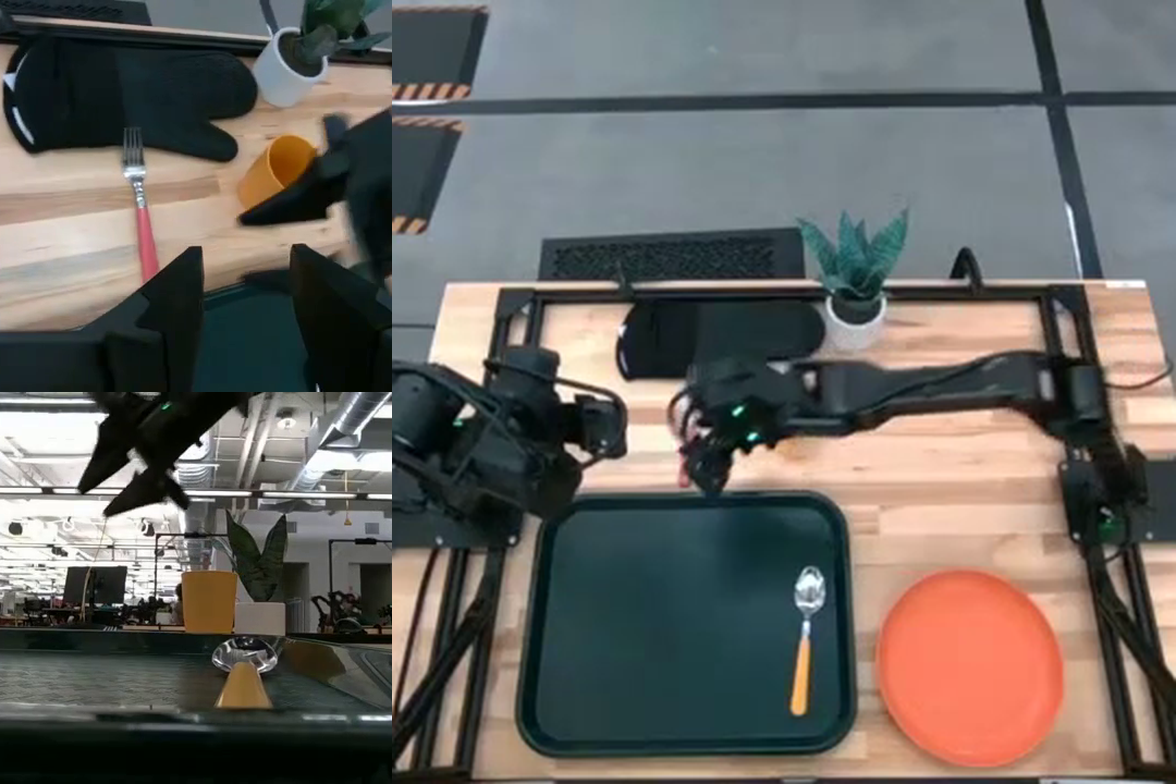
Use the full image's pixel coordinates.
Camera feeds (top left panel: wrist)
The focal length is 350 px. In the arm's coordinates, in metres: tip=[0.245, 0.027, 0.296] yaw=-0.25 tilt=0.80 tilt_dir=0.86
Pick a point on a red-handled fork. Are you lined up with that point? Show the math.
Red-handled fork: at (139, 207)
Where the gripper would land, going straight down: (103, 307)
Gap right in the image ≈ 0.030 m
Gap up in the image ≈ 0.116 m
Image right, in the arm's axes = (cos(yaw), sin(yaw)) = (cos(-0.25), sin(-0.25)) = (0.969, -0.247)
Image up, in the arm's axes = (-sin(yaw), cos(yaw)) = (0.247, 0.969)
Move = gap right × image right + gap up × image up = 0.030 × (0.969, -0.247) + 0.116 × (0.247, 0.969) = (0.058, 0.105) m
Target = tip + move = (0.245, 0.027) + (0.058, 0.105) = (0.303, 0.132) m
Distance to move = √(0.058² + 0.105²) = 0.120 m
Lined up (within 0.02 m)? 0.120 ≥ 0.02, so no
